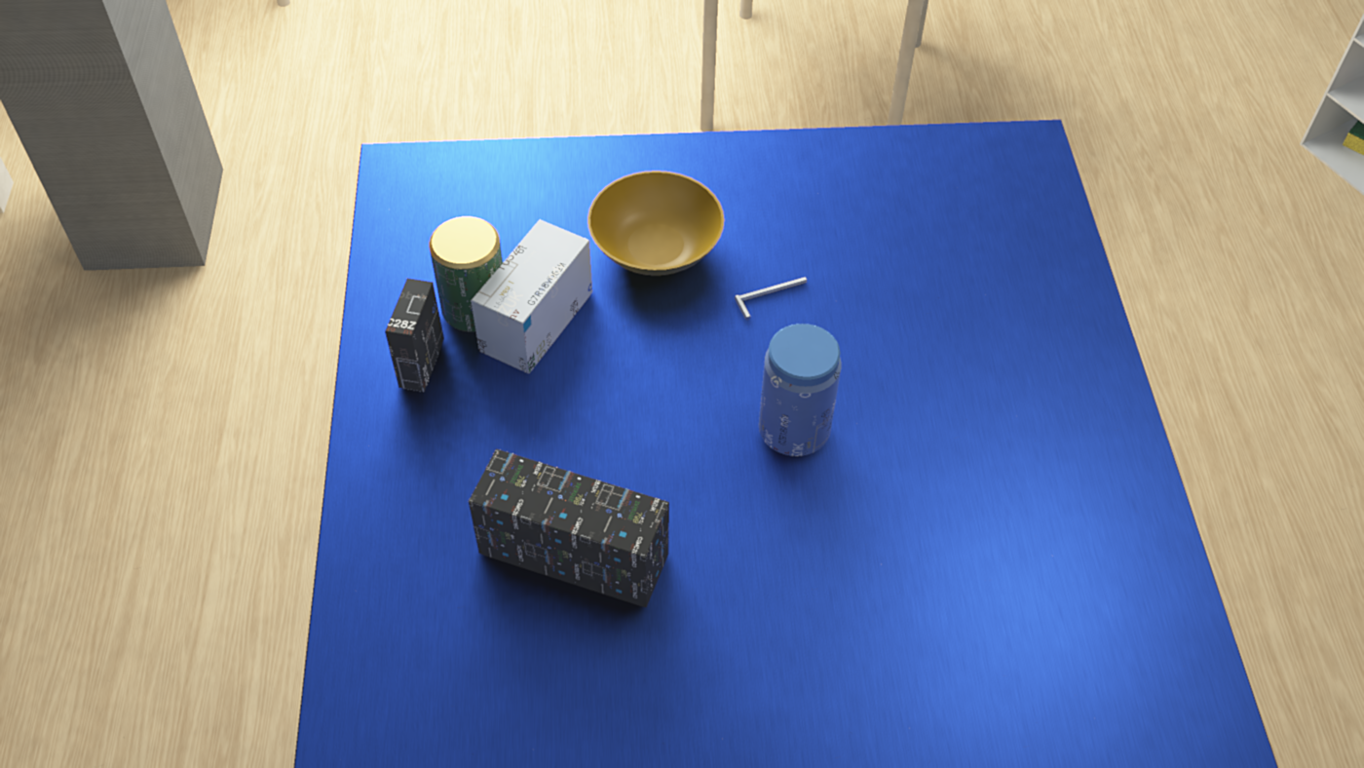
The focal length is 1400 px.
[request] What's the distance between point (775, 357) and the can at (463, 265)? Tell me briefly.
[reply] 0.34 m or so.
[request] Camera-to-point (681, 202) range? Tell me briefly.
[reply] Its depth is about 1.62 m.
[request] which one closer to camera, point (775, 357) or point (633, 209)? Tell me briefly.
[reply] The nearer one is point (775, 357).
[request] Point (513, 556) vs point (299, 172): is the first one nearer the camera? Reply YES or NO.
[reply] YES.
